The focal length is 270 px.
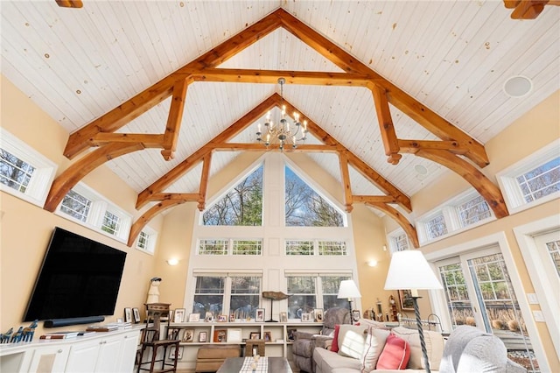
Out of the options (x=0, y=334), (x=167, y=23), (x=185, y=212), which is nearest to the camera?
(x=0, y=334)

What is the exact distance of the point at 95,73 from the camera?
330cm

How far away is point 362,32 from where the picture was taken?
13.2 feet

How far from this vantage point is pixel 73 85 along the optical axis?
322cm

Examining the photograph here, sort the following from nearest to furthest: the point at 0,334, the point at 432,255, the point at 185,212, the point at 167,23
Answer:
the point at 0,334 → the point at 167,23 → the point at 432,255 → the point at 185,212

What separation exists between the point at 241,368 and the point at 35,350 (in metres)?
2.22

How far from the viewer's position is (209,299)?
6.43 m

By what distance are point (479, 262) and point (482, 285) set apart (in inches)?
13.9

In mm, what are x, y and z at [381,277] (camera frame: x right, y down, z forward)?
(2579, 2333, 6770)

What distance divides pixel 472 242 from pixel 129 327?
5689 mm

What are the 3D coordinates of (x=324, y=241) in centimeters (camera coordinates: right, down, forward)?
(118, 146, 709)

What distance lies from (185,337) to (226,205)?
3.23 metres

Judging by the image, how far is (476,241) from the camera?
4.08m

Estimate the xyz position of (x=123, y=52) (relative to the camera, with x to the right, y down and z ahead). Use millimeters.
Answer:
(-1988, -1698, 3377)

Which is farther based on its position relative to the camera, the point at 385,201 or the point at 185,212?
the point at 185,212

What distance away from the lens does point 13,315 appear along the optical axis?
288 centimetres

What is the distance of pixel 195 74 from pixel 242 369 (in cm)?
420

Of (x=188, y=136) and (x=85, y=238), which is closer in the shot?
(x=85, y=238)

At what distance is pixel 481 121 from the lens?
367cm

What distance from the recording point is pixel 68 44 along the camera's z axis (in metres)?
2.90

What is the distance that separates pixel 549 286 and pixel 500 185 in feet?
4.30

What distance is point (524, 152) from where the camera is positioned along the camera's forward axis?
327cm
